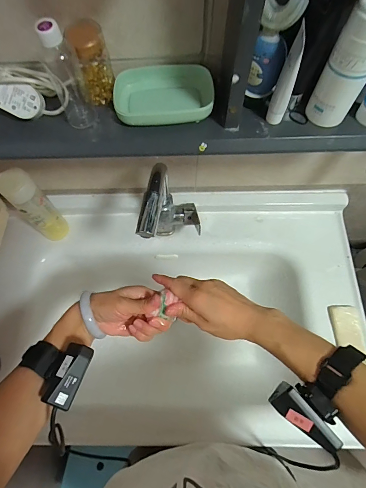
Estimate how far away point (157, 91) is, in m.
0.384
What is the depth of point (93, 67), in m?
0.354
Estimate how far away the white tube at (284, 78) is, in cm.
33.8
